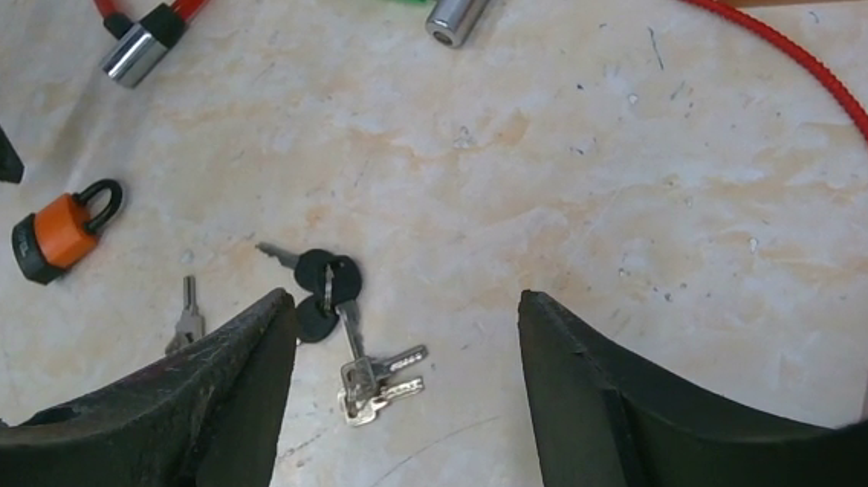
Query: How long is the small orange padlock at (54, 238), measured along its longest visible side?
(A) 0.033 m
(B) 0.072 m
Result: B
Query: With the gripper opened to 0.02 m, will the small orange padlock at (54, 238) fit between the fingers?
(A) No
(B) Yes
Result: A
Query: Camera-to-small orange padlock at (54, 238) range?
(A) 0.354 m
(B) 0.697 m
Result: A
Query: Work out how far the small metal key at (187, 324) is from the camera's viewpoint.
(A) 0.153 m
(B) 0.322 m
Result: B
